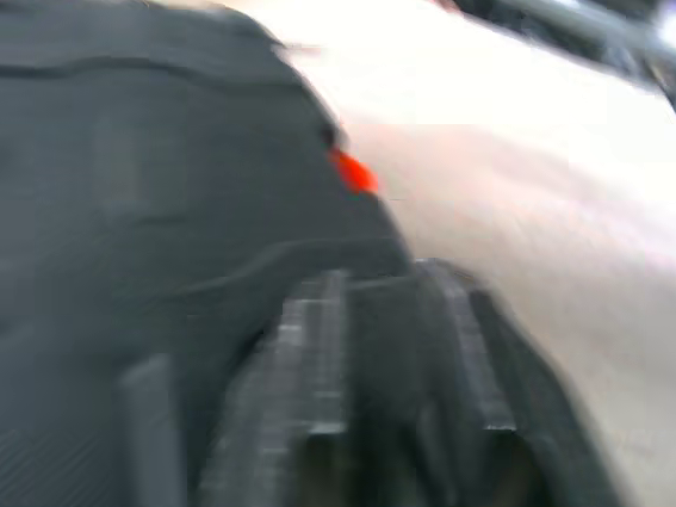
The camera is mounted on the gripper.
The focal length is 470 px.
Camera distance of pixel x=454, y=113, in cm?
around 38.1 cm
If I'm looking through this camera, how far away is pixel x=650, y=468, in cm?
around 17.9 cm
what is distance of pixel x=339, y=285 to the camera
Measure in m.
around 0.079 m
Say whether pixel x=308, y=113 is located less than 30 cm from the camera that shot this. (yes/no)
yes
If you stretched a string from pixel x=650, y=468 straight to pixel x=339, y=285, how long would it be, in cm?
around 17.6 cm
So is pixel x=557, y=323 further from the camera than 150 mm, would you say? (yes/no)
yes
